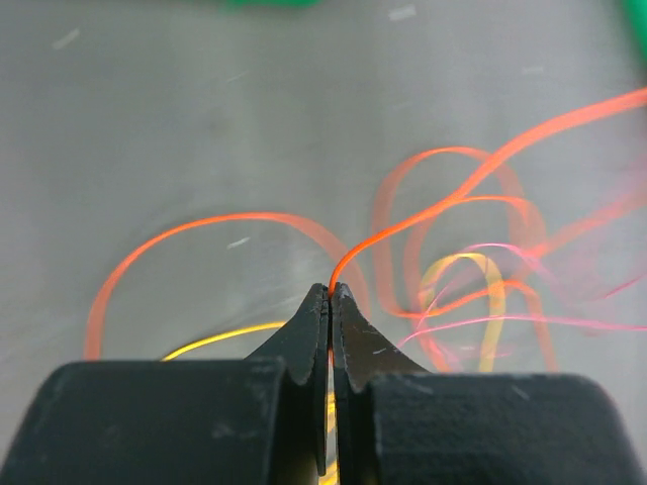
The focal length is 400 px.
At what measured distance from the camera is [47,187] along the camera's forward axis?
0.511 feet

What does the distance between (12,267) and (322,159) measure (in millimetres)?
144

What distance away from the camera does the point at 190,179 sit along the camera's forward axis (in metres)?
0.18

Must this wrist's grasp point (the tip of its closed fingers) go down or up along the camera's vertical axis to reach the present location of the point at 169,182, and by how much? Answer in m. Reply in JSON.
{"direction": "up", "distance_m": 0.046}

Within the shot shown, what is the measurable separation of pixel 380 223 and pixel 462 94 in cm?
10.3

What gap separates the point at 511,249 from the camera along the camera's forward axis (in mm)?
279

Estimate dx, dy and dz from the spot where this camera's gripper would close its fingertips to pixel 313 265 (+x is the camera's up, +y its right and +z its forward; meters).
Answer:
(0.007, -0.009, 0.062)

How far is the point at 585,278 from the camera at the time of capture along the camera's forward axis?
32.1 centimetres

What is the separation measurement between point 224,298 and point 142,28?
12.5cm

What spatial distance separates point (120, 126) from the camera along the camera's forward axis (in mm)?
166

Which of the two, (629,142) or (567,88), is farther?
(629,142)

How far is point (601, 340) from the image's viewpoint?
0.34m

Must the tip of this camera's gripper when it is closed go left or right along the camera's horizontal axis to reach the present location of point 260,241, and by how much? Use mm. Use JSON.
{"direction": "left", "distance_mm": 35}

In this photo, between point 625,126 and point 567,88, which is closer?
point 567,88

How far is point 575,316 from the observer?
0.32m

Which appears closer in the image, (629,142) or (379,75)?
(379,75)

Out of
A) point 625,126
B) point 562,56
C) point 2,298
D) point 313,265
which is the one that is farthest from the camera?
point 625,126

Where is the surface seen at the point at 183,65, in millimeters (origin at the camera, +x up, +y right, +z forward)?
(80, -65, 176)

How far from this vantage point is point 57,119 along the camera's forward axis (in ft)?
0.51

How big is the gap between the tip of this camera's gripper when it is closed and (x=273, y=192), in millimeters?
72

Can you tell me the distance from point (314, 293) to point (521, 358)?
22.9cm

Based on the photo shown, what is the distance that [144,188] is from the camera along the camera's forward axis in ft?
0.56

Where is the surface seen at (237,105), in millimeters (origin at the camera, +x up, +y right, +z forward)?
(66, -44, 188)

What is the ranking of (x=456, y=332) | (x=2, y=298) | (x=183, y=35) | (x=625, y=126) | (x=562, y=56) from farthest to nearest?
(x=625, y=126)
(x=562, y=56)
(x=456, y=332)
(x=183, y=35)
(x=2, y=298)

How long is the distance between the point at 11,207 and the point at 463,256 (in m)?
0.24

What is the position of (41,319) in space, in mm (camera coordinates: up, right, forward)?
(-31, -116, 157)

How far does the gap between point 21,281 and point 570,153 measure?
35.4 centimetres
